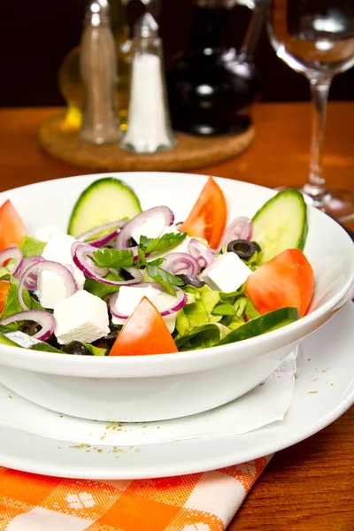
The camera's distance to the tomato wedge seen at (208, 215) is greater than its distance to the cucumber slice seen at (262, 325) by 15.9 centimetres.
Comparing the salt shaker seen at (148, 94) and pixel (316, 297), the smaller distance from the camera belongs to pixel (316, 297).
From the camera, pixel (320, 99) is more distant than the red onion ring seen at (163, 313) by 32.4 centimetres.
